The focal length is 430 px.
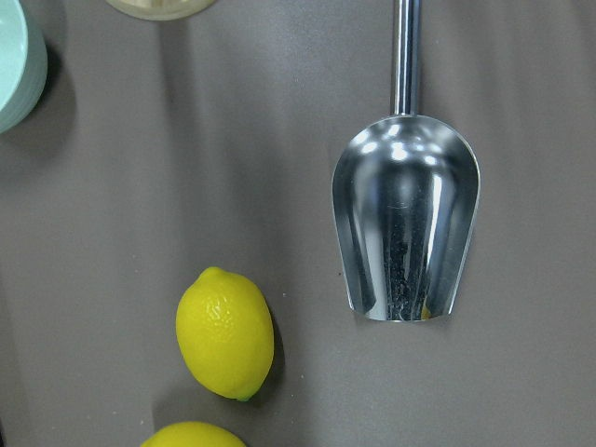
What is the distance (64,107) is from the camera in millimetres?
358

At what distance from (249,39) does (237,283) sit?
0.193 metres

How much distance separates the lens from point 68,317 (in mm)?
354

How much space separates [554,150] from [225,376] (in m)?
0.282

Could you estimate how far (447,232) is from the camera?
0.955ft

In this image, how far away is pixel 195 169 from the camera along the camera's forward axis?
34.5cm

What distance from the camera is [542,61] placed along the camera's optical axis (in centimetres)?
31.7

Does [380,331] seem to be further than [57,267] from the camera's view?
No

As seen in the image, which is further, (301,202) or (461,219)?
(301,202)

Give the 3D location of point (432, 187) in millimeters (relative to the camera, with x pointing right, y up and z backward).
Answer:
(88, 23, -285)

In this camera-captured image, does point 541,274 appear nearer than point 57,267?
Yes

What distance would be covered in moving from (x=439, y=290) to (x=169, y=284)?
0.207 meters

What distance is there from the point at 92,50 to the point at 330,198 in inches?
9.17

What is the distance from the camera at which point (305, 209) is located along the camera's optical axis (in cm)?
33.5

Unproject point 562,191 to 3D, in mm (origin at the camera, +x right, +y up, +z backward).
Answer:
(193, 22, -314)

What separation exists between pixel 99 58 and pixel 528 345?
0.405 m

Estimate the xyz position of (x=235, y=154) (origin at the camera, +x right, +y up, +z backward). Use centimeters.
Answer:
(-5.1, 5.4, -34.2)

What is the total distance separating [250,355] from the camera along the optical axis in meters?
0.281

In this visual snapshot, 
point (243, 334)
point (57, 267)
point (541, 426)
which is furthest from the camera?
point (57, 267)

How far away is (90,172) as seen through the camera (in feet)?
1.164

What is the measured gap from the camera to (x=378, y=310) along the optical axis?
31.3 cm

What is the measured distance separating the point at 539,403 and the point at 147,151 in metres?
0.356

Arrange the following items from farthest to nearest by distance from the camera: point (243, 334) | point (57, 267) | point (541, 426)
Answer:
point (57, 267), point (541, 426), point (243, 334)
